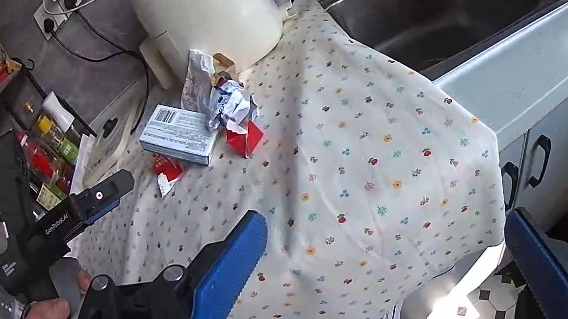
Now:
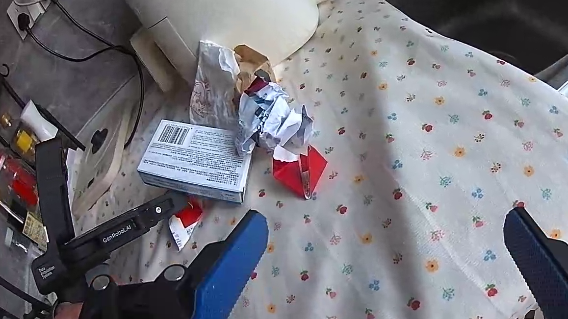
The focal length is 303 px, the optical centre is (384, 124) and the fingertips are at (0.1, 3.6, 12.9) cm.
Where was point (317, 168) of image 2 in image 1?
[255, 138]
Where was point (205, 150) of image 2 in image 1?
[186, 127]
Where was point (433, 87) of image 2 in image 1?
[338, 81]
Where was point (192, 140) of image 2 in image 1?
[178, 120]
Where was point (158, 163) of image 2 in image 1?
[153, 135]
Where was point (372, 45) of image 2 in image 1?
[307, 53]
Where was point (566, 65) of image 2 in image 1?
[460, 60]
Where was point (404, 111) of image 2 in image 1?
[314, 98]
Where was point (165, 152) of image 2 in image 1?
[159, 127]
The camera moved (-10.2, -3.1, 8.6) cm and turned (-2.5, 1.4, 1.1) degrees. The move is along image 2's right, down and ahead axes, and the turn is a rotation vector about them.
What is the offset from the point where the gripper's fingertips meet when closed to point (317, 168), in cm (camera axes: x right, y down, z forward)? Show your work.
Match in image 1: (255, 138)
Lens distortion: too large to triangulate
Estimated depth ≈ 23.3 cm
Right of the camera = (x - centre x) * depth / focal length = (317 - 384) * 23.3 / 303 = -5.2 cm
Down from the camera = (y - centre y) * depth / focal length = (168 - 124) * 23.3 / 303 = 3.4 cm
From the fingertips = (right, down, depth) - fingertips = (-5.2, 3.4, 23.3) - (0.1, 3.6, 12.9) = (-5.3, -0.2, 10.4) cm
Would closing now pinch that exact spot? no
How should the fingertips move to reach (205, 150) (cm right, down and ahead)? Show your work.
Match in image 1: (186, 127)
Lens distortion: too large to triangulate
Estimated depth ≈ 23.5 cm
Right of the camera ≈ -15.9 cm
Down from the camera ≈ 2.3 cm
From the fingertips = (right, down, depth) - fingertips = (-15.9, 2.3, 23.5) - (0.1, 3.6, 12.9) = (-16.0, -1.3, 10.6) cm
Would closing now pinch that exact spot? no
